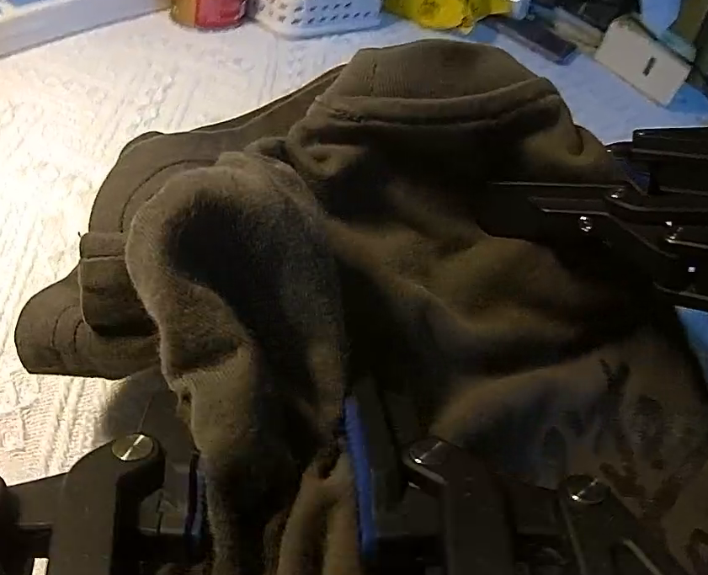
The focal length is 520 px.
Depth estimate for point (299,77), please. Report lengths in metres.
0.292
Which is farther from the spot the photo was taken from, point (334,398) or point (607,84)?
point (607,84)
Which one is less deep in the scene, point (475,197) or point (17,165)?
point (475,197)
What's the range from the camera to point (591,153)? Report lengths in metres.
0.154
